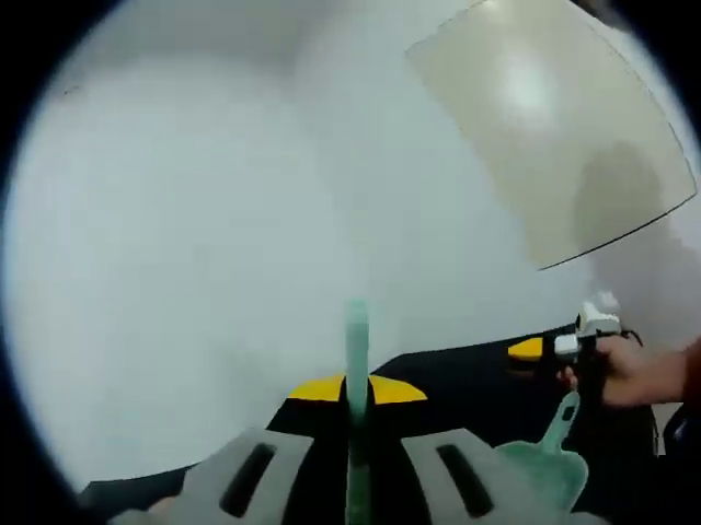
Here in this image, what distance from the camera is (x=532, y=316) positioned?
17.18 inches

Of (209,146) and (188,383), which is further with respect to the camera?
(209,146)

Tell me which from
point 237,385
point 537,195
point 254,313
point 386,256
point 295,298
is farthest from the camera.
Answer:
point 386,256

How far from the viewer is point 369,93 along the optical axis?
2.018 ft

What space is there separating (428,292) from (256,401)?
0.565 meters

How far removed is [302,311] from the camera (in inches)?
24.82

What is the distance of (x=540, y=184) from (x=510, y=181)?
74 mm

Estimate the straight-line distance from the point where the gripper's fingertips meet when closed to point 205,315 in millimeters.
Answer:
496

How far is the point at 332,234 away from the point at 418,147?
39.4 cm

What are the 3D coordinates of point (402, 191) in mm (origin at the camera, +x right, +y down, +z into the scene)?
(129, -228, 642)

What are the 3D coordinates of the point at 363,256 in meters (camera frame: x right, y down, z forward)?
(0.017, -0.048, 0.818)

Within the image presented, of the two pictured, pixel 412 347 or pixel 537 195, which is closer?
pixel 537 195

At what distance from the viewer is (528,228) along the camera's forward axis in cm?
41.0

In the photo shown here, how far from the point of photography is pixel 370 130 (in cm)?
66.0

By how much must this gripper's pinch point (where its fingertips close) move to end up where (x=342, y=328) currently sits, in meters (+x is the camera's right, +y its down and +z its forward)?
(-0.046, 0.129, 0.568)

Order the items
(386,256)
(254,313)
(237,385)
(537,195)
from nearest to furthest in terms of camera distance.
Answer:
(537,195), (237,385), (254,313), (386,256)

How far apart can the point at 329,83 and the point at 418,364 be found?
1097mm

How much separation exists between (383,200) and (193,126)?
2.333 feet

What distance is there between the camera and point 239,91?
0.651 metres

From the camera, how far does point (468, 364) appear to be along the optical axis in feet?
1.555

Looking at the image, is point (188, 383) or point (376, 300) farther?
point (376, 300)

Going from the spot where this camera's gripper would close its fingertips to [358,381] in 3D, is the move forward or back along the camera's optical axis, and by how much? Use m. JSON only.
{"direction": "back", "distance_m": 0.037}

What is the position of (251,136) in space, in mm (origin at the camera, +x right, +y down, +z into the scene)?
(-377, -473, 655)

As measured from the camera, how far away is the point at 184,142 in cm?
48.9

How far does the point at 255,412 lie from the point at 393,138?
0.853m

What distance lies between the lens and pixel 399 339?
0.788 metres

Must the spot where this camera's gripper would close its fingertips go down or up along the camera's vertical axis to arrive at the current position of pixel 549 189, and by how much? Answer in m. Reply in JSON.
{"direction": "up", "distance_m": 0.223}
